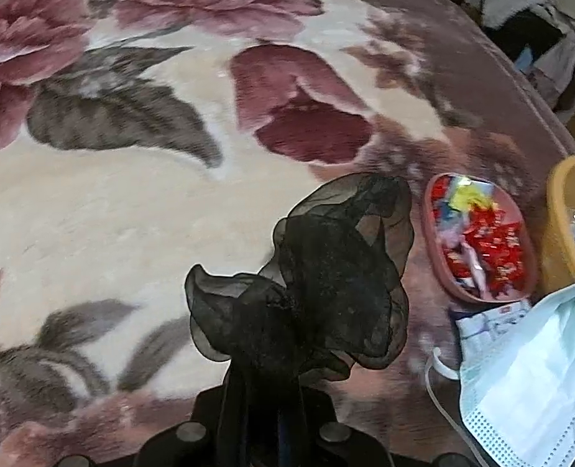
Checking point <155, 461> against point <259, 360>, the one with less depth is point <155, 461>.
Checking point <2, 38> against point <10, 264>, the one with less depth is point <10, 264>.
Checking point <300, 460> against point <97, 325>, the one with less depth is point <300, 460>.
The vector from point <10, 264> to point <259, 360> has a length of 30.8 centimeters.
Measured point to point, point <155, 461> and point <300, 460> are 3.0 centimeters apart.
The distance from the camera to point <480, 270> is 32.3 centimeters.
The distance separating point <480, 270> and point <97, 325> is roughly 33.9 centimeters.
